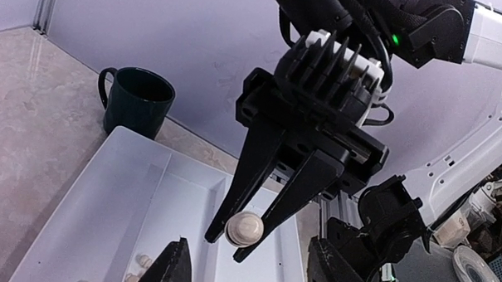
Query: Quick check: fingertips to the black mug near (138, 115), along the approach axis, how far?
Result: 260 millimeters
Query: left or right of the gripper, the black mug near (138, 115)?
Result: left
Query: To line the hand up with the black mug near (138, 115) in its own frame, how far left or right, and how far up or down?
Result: 138 millimeters left; 81 millimeters down
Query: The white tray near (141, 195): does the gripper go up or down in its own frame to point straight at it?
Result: down
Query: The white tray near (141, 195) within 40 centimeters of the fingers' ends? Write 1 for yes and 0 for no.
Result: 1
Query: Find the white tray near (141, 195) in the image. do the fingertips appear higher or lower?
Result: lower
